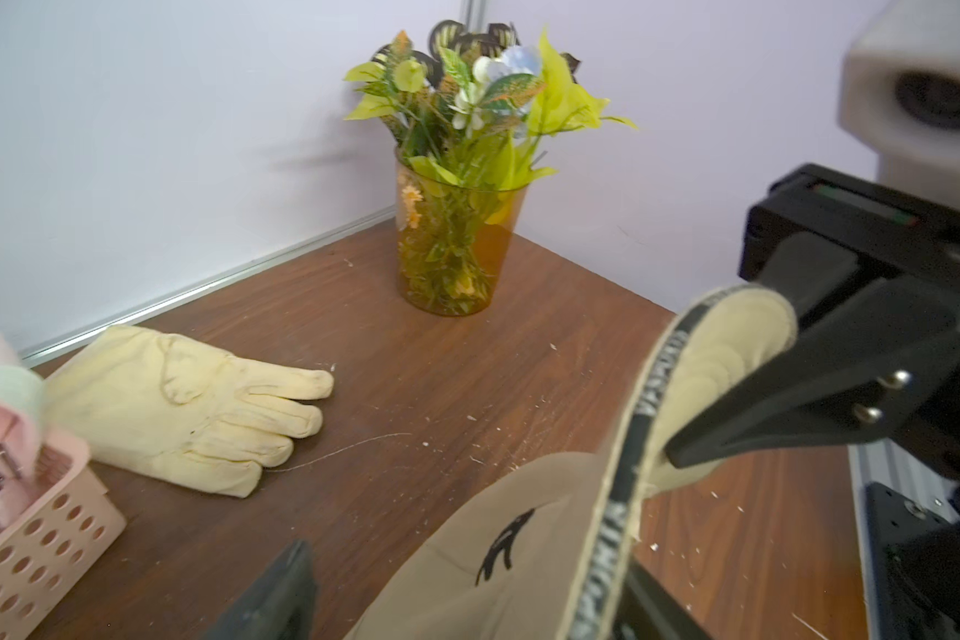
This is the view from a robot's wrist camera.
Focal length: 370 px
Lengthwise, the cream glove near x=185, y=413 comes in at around 23 cm.
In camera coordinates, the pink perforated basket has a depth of 21 cm.
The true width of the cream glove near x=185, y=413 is 13 cm.
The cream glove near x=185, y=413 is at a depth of 33 cm.
